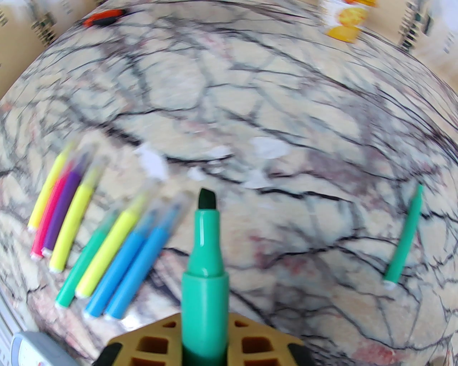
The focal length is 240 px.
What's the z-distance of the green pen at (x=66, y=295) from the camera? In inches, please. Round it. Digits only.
7
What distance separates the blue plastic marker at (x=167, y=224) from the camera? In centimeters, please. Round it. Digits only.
20
